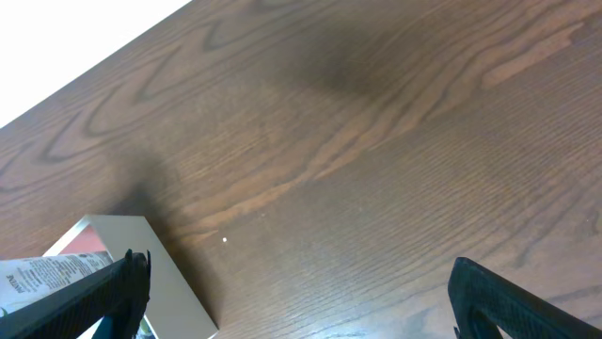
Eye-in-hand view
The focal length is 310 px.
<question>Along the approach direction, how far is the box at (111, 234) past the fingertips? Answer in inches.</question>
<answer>8.5 inches</answer>
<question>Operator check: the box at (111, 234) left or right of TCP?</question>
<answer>left</answer>
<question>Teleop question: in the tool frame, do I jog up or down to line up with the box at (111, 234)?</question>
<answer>down</answer>
